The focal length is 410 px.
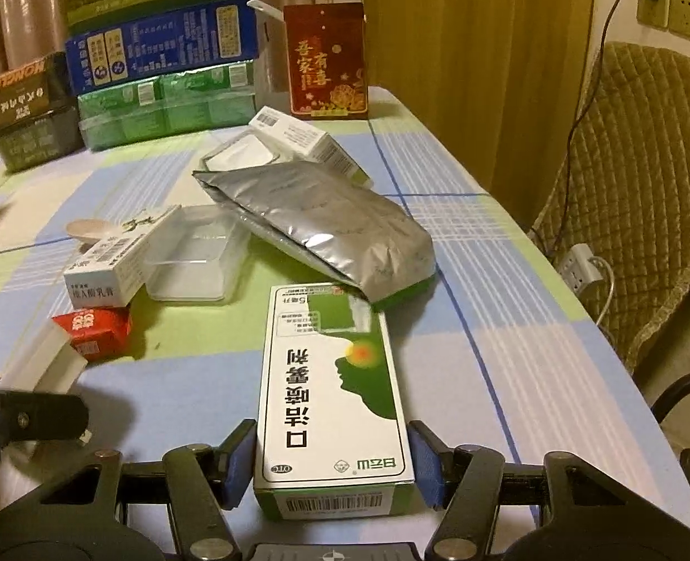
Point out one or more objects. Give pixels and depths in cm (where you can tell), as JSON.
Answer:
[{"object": "silver foil pouch", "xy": [329, 229], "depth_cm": 22.6}, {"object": "clear plastic container", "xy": [195, 262]}, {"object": "green-and-white medicine box", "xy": [334, 379], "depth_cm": 15.0}]

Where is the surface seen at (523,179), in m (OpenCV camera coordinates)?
(0.420, -0.248, 0.903)

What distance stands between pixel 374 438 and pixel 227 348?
12.3 centimetres

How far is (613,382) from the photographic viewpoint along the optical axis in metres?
0.198

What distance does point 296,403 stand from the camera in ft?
0.463

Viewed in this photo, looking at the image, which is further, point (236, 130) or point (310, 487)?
point (236, 130)

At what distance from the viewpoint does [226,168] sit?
1.171ft

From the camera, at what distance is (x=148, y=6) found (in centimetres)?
42.0

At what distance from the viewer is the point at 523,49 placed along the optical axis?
2.325ft

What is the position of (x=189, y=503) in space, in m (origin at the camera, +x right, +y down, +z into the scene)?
(-0.029, 0.041, 0.065)

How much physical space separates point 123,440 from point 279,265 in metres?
0.157

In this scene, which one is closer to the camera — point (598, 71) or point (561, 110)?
point (598, 71)

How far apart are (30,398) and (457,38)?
0.835 meters

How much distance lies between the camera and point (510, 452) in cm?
16.8

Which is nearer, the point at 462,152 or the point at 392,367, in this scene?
the point at 392,367

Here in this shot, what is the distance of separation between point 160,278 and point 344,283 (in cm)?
11.9

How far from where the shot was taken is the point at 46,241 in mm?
337

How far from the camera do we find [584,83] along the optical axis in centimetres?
75.5
